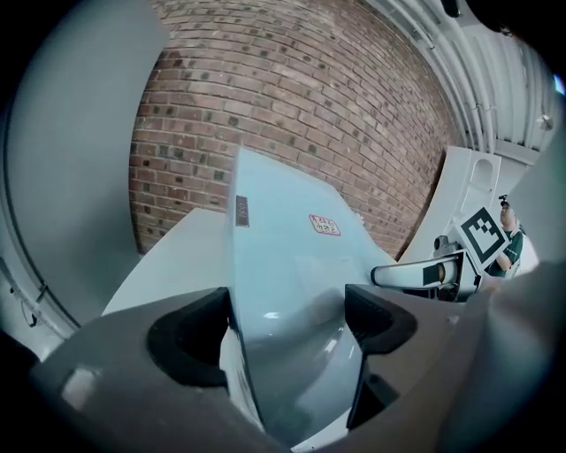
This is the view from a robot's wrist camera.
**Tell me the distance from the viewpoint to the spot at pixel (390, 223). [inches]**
35.8

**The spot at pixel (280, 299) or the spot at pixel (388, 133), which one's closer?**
spot at pixel (280, 299)

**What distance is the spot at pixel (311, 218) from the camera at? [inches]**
4.9

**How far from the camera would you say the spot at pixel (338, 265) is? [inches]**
4.2

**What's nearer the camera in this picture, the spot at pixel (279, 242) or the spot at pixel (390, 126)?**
spot at pixel (279, 242)

